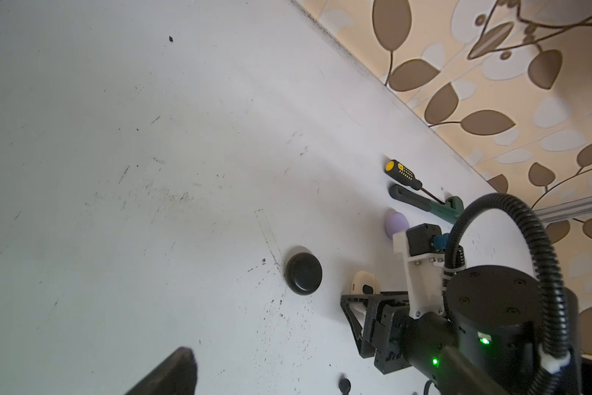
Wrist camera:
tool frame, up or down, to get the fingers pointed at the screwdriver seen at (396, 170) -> Down
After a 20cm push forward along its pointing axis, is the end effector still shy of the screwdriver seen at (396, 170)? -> Yes
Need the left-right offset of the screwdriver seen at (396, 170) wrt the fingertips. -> Right by 14.7cm
